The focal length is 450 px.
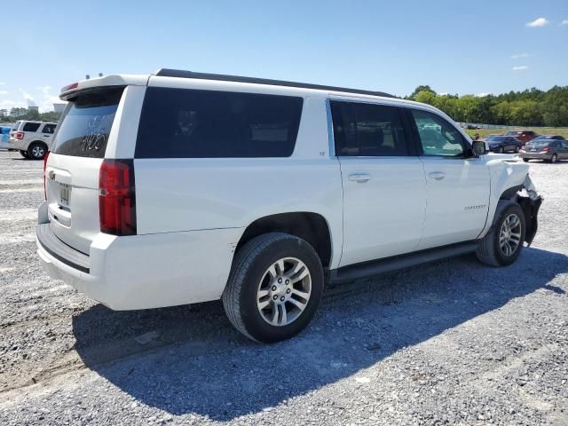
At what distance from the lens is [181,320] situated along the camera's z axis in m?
3.94

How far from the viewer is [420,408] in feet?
9.10

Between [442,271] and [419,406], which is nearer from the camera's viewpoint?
[419,406]

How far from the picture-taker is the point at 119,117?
2.88m

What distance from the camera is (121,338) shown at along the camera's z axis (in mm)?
3582

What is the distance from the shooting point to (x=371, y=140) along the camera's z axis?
412cm

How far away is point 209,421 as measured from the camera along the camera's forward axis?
2604 mm

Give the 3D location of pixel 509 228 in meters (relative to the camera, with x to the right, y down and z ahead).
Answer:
(2.89, 0.20, 5.72)

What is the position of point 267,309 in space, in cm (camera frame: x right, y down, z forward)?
(-13, 77, 356)

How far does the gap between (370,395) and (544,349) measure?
1.68 m

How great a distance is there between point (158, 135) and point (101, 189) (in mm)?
502

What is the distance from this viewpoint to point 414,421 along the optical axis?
2.66 meters

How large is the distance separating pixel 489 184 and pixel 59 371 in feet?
15.5

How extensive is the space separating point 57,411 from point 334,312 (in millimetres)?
2380

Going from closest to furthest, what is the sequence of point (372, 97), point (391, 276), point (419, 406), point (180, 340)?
point (419, 406) < point (180, 340) < point (372, 97) < point (391, 276)

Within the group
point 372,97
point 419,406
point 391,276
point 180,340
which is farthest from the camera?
point 391,276

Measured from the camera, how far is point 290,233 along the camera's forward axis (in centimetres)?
382

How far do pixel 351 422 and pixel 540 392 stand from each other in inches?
54.1

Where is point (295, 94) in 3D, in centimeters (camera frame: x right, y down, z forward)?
(10, -98, 368)

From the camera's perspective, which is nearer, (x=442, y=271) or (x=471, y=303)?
(x=471, y=303)

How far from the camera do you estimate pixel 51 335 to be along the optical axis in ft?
11.8

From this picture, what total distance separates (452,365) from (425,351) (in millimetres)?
248
